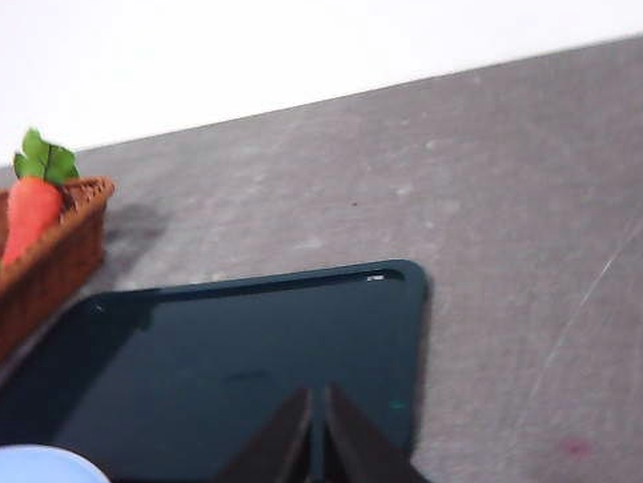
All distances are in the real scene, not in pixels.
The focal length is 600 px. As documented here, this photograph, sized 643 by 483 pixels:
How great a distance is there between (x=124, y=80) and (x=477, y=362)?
628 millimetres

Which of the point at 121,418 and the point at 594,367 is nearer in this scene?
the point at 594,367

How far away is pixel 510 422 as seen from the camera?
260 millimetres

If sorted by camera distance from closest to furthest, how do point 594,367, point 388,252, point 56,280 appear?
point 594,367, point 388,252, point 56,280

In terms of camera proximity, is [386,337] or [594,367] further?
[386,337]

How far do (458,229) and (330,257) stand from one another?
88 millimetres

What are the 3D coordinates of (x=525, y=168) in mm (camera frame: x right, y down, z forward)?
(151, -54, 451)

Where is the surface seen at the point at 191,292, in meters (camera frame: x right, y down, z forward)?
(-0.091, 0.035, 0.416)

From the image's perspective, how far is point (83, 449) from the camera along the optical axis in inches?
12.36

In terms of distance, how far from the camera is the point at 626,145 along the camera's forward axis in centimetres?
43.8

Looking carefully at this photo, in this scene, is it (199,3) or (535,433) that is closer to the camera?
(535,433)

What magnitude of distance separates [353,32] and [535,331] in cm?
47.3

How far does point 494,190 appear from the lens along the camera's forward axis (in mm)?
434

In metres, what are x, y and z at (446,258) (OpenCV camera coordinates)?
(0.079, 0.011, 0.379)

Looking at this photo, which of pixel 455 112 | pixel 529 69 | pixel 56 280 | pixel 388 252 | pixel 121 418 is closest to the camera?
pixel 121 418

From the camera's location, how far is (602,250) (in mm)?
344

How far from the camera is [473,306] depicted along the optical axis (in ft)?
1.091

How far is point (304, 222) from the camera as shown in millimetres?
472

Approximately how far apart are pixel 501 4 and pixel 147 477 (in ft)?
1.867

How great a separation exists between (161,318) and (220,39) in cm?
42.3

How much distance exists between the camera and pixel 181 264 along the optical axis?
18.39 inches

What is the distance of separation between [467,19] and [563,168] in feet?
0.927

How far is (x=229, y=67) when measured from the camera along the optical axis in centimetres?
72.8
